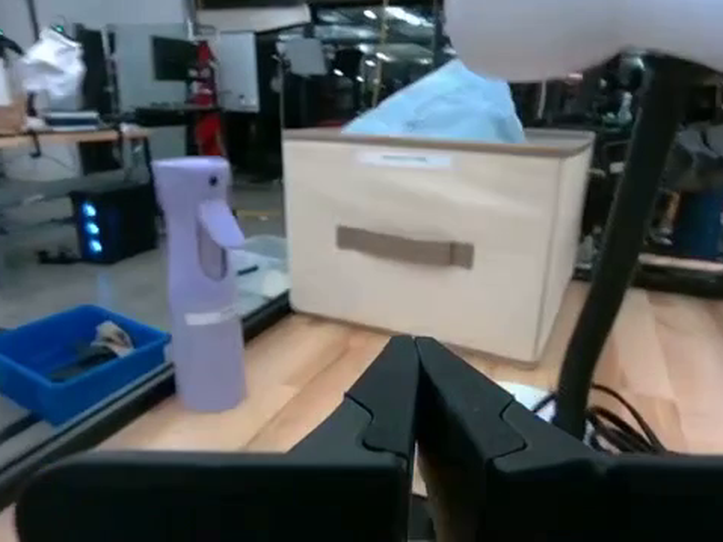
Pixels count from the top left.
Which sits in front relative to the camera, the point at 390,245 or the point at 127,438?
The point at 127,438 is the nearer one.
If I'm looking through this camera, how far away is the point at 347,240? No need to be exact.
The camera is 53 cm from the point at 347,240.
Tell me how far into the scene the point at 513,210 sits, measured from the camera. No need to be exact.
44 cm or so.
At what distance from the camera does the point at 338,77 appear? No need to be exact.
About 507 cm.
